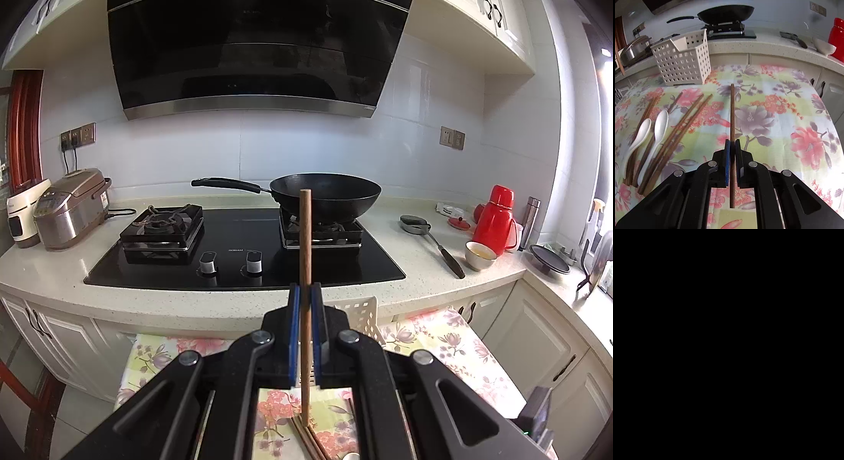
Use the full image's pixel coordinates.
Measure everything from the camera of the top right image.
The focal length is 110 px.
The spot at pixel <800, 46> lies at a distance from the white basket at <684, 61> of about 38.7 cm.
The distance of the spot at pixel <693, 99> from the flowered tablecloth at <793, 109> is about 22.7 cm.
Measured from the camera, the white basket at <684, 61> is 23.9 cm away.
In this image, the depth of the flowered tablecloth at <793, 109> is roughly 20.3 cm.
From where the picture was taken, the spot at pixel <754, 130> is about 17.8 cm away.
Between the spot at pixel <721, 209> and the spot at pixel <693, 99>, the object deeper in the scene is the spot at pixel <693, 99>.
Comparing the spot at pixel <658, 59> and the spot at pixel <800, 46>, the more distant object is the spot at pixel <800, 46>.
